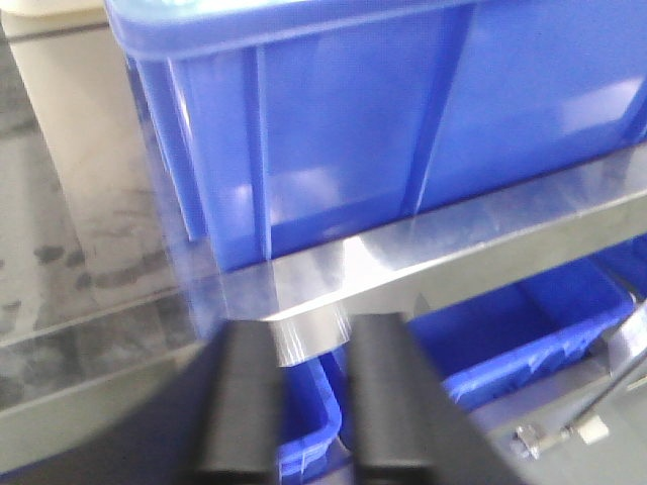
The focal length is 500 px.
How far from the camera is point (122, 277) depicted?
0.294 meters

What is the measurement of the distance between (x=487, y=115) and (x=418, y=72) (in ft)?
0.220

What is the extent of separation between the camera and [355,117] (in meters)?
0.246

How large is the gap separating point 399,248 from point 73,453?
0.240 meters

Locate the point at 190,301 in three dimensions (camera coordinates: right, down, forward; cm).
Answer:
(-6.7, 4.4, 27.6)

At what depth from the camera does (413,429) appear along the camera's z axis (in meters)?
0.077

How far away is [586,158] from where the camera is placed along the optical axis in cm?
36.5

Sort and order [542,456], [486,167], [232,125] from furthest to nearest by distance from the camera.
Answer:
1. [542,456]
2. [486,167]
3. [232,125]

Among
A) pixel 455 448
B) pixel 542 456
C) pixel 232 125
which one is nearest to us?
pixel 455 448

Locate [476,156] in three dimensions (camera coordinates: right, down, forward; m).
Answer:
(0.102, -0.040, 0.309)

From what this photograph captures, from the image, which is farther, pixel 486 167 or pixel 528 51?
pixel 486 167

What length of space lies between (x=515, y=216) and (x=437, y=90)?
11.2 cm

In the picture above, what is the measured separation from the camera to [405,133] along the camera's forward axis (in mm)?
270

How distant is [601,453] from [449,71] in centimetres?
117.1

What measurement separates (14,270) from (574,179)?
363 mm

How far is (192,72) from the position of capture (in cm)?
19.5

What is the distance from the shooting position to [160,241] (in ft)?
1.028

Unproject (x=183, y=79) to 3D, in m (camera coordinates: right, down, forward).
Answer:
(-0.051, -0.056, 0.197)

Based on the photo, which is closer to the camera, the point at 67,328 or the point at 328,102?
the point at 328,102

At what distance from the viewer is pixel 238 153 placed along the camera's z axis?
23.1 cm

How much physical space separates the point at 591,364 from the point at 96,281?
0.794 m

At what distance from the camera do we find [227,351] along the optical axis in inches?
3.93

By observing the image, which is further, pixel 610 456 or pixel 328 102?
pixel 610 456
